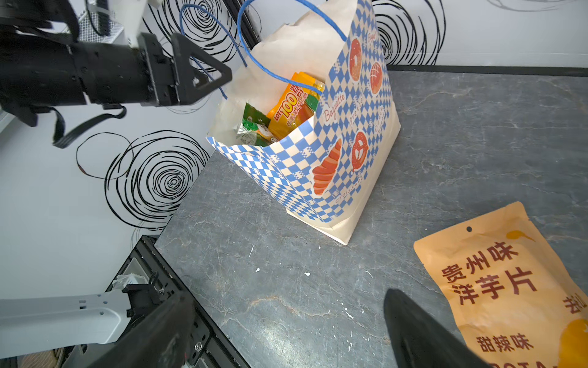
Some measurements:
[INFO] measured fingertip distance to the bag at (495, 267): 34.8 cm
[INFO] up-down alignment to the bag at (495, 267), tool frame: 13.7 cm down
